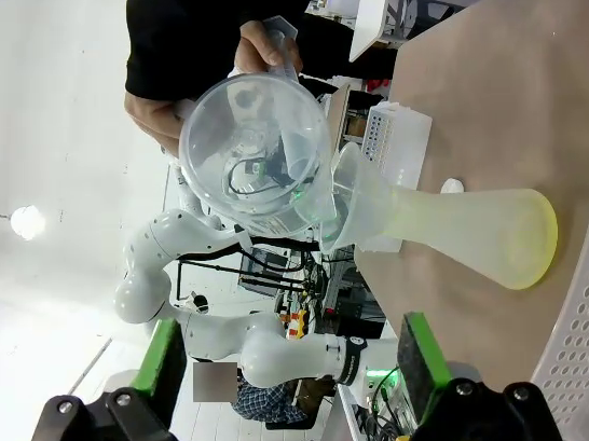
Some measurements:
Input: Tell me which of the funnel and the point at (33, 275) sits nearer to the lens.
Output: the funnel
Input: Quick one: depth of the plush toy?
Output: no plush toy in this image
